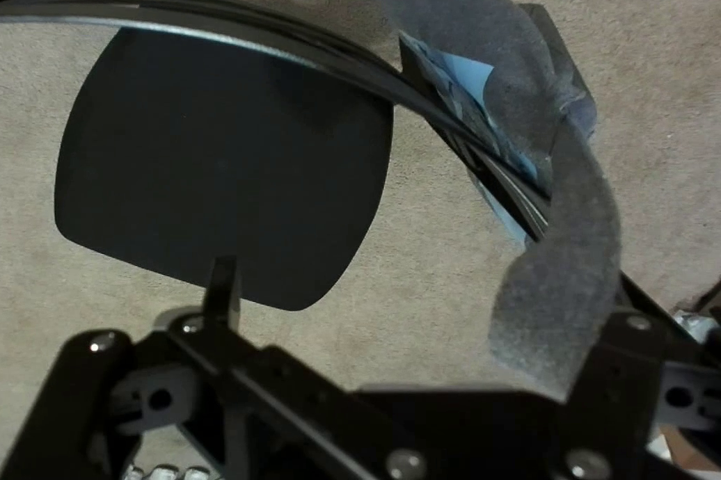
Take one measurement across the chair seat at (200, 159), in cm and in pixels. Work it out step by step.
Actual span ≈ 43.9 cm
Edges: (67, 121), (375, 211)
Span in pixels = √((375 - 67)² + (211 - 121)²) = 321 px
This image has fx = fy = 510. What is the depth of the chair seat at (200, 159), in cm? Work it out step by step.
Depth = focal length · actual span / span in pixels = 510 · 43.9 / 321 = 69.7 cm
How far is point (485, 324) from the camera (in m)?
1.52
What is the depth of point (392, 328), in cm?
156.1
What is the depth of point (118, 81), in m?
0.64
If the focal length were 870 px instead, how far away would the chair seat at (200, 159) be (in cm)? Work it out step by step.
Depth = focal length · actual span / span in pixels = 870 · 43.9 / 321 = 119.0 cm
